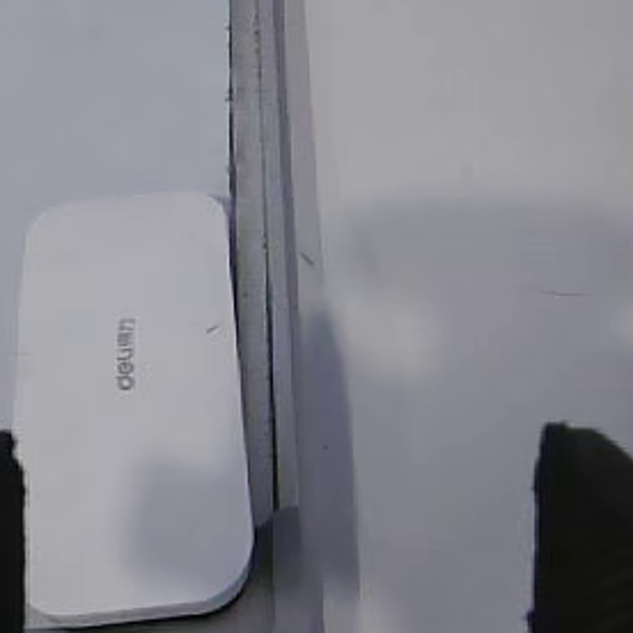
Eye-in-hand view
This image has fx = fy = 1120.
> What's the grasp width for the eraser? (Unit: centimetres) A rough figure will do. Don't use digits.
Six centimetres
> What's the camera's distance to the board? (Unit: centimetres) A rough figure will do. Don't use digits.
Forty centimetres
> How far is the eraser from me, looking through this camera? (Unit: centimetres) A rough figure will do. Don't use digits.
Twenty-nine centimetres
